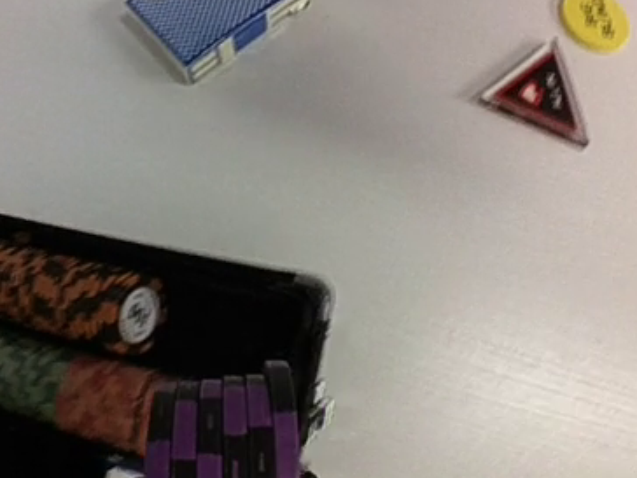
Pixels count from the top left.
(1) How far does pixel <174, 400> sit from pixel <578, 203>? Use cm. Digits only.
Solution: 29.0
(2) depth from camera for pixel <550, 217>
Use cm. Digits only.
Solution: 31.7
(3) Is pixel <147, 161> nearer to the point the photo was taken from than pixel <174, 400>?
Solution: Nope.
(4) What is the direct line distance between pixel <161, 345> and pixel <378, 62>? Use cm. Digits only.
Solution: 20.0
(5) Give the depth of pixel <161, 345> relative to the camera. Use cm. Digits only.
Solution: 28.1
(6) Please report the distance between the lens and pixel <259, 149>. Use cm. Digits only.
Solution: 32.2
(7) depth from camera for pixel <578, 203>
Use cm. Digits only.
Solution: 31.9
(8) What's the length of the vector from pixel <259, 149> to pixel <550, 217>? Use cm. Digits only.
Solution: 16.6
